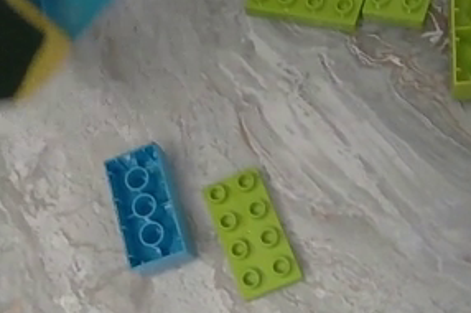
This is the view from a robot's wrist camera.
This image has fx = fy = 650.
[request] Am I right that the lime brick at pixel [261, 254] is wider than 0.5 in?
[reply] yes
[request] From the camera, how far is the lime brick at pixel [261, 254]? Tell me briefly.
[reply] The lime brick at pixel [261, 254] is at a depth of 32.3 cm.
